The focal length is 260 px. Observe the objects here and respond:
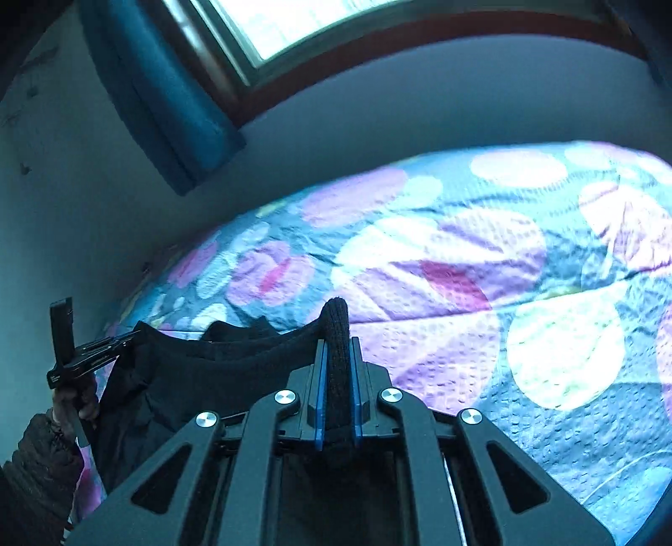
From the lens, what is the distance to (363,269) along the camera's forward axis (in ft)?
0.884

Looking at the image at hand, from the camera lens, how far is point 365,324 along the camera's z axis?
8.88 inches

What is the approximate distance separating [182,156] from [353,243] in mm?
509

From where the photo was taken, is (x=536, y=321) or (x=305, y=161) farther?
(x=305, y=161)

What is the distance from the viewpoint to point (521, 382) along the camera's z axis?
0.437 ft

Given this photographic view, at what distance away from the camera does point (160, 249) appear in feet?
3.279

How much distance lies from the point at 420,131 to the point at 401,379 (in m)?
0.488

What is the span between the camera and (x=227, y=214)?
776mm

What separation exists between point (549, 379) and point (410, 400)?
12.9cm

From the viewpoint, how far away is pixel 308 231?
1.219 feet

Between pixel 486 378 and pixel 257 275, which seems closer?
pixel 486 378

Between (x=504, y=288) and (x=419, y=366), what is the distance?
93 mm

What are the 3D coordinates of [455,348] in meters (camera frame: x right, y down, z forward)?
(0.086, 0.048, 0.175)

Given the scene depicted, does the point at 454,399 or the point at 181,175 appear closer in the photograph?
the point at 454,399

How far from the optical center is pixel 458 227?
240mm

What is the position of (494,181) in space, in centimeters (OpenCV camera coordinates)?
(18.7, -12.2, 25.4)

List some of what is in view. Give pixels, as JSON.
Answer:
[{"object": "jacket", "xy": [201, 378]}]

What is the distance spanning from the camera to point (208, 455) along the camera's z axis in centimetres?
5.1
